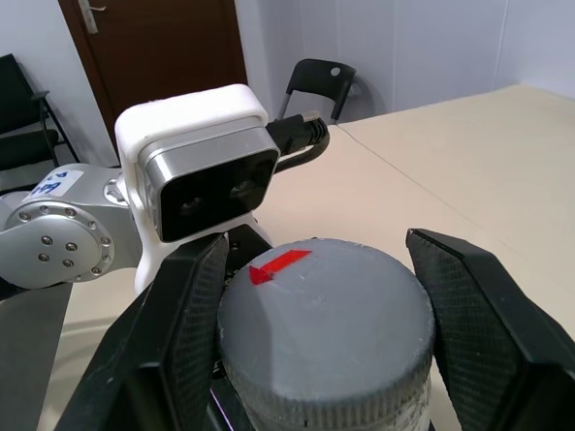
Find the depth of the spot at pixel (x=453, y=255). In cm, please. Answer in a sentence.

In this image, the depth of the spot at pixel (x=453, y=255) is roughly 8 centimetres.

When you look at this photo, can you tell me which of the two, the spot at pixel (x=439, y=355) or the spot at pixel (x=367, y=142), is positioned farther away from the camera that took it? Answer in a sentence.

Comparing the spot at pixel (x=439, y=355) with the spot at pixel (x=367, y=142), the object at greater depth is the spot at pixel (x=367, y=142).

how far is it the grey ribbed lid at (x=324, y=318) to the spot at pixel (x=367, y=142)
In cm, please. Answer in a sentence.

The spot at pixel (x=367, y=142) lies at a distance from the grey ribbed lid at (x=324, y=318) of about 54 centimetres.

